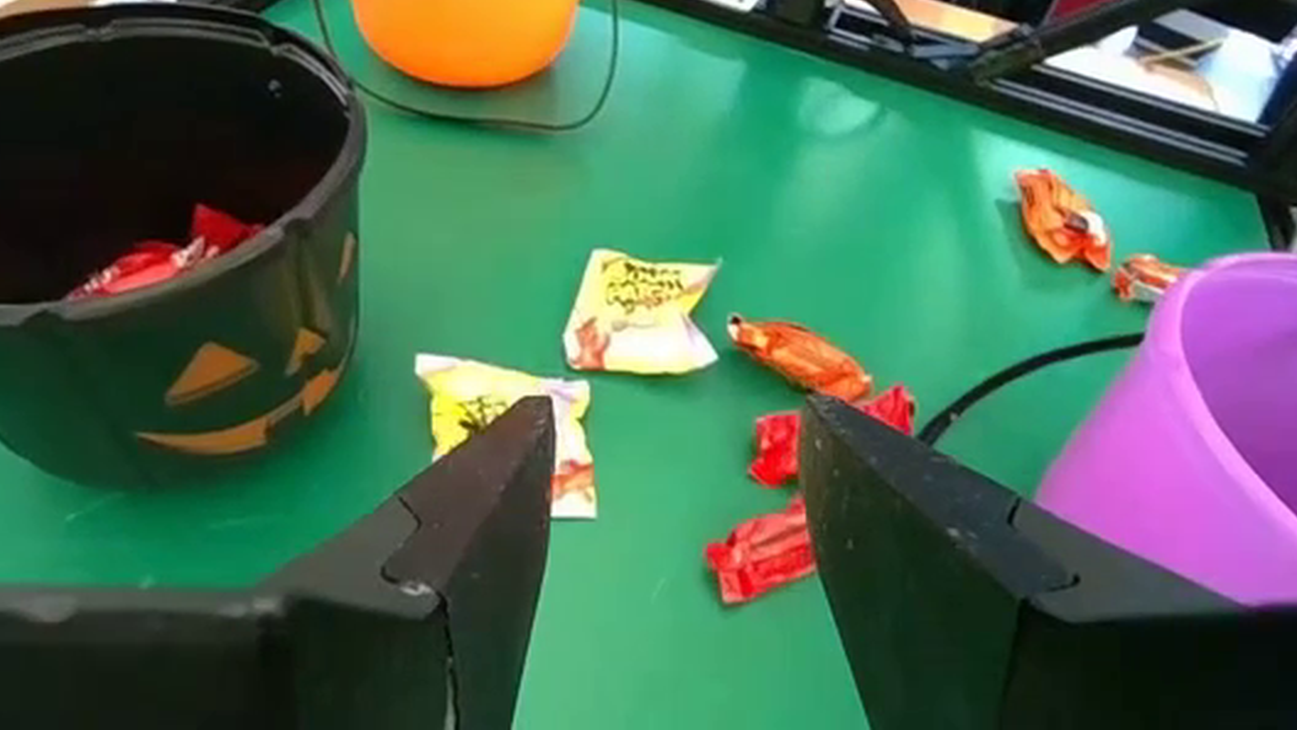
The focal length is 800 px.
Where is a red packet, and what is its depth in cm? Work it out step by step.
Position in the image: (762, 556)
Opposite edges: (749, 519), (778, 587)
Size in pixels = √((778 - 749)² + (587 - 519)²) = 74 px
True size ≈ 2.8 cm
Distance = focal length · true size / size in pixels = 800 · 2.8 / 74 = 30.3 cm
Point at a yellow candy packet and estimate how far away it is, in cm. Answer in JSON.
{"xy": [632, 335], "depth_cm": 38.8}
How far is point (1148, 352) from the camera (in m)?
0.265
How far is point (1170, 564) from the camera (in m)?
0.249
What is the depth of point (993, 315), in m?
0.449
